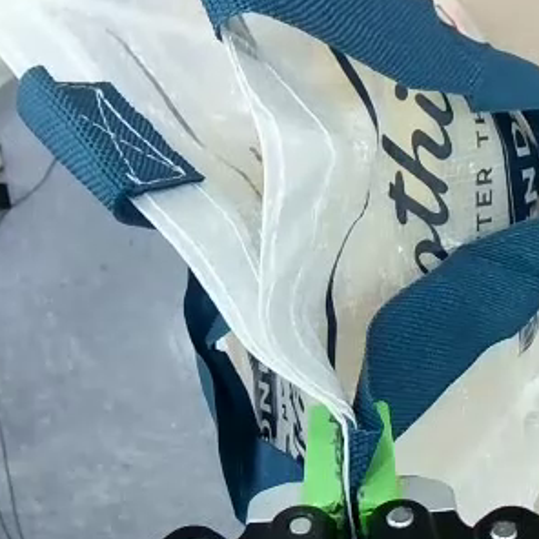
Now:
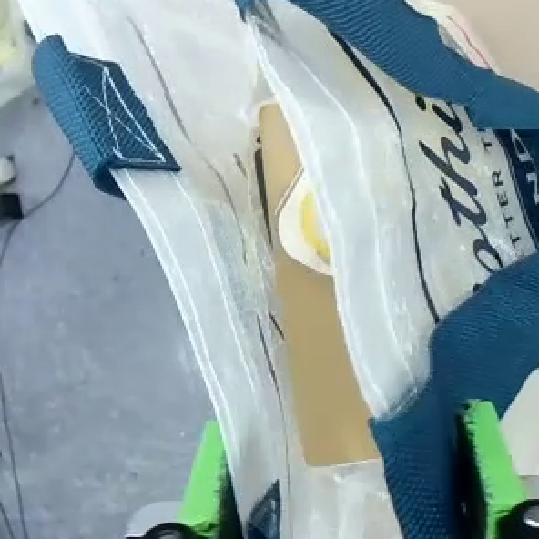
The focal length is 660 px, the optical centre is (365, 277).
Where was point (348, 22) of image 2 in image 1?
[332, 7]
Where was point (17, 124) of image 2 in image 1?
[4, 113]
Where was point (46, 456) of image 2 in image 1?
[37, 447]
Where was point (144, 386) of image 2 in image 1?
[135, 377]
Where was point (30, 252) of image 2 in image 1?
[18, 241]
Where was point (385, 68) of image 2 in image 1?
[370, 61]
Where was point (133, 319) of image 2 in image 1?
[123, 309]
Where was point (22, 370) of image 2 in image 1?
[12, 361]
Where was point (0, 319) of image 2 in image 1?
out of view
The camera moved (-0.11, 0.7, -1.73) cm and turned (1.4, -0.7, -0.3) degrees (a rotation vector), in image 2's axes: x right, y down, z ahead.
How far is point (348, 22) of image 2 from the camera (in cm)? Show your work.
In image 1: (332, 7)
Lens distortion: too large to triangulate
Depth ≈ 14.6 cm
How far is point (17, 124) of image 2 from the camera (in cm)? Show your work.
In image 1: (4, 113)
Lens distortion: too large to triangulate
Depth ≈ 155.3 cm
